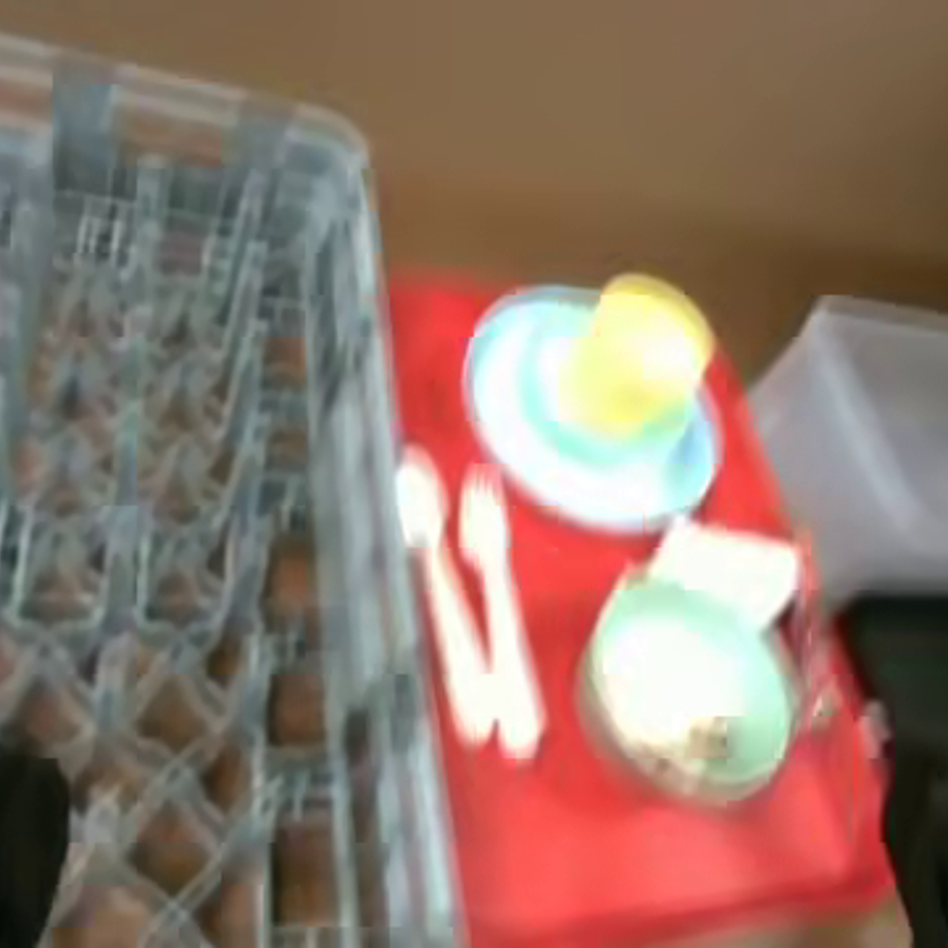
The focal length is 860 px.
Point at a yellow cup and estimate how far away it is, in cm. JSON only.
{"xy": [641, 356], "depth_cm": 49.9}
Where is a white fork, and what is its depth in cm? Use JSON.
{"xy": [517, 699], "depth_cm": 44.7}
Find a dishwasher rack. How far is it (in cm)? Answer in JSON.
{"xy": [14, 443], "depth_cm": 42.0}
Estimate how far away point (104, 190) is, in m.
0.50
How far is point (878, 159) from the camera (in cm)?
75.9
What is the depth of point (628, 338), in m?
0.50
